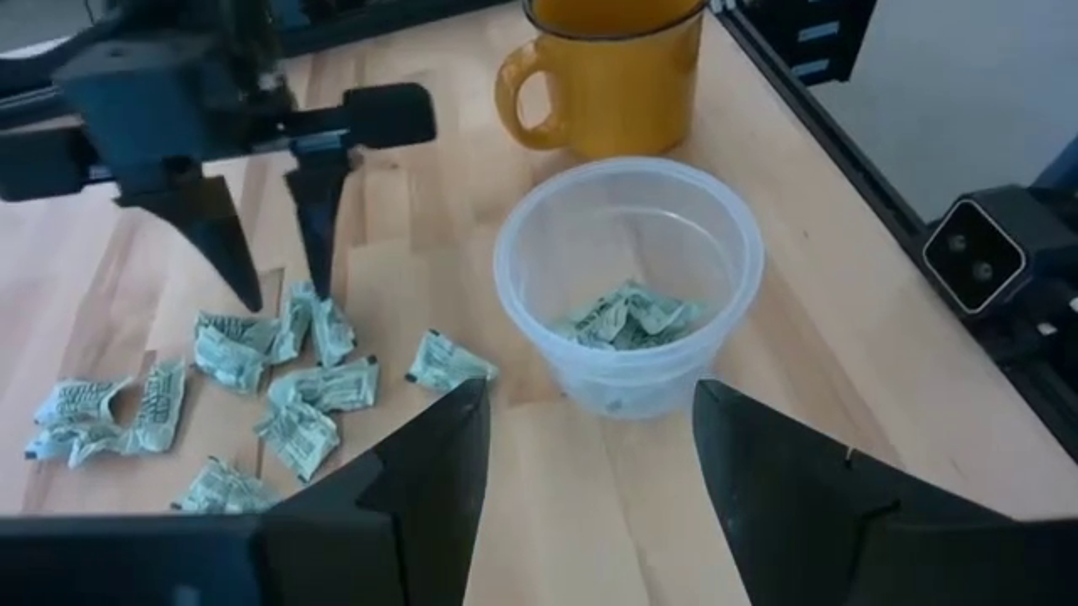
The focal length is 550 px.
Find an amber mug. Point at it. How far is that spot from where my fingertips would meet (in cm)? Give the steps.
Where the fingertips would meet: pixel (594, 403), depth ~ 11.0 cm
Amber mug: pixel (615, 47), depth ~ 29.7 cm
Forward = object depth - fingertip depth = 29.7 - 11.0 = 18.7 cm
Right of the fingertips ~ 2.9 cm
Down from the fingertips ~ -16.2 cm
Straight-line distance = sqrt(forward**2 + right**2 + down**2) = sqrt(18.7**2 + 2.9**2 + (-16.2)**2) = 24.9 cm
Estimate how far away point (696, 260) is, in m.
0.261
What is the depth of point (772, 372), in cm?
26.7
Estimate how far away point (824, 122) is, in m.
0.361
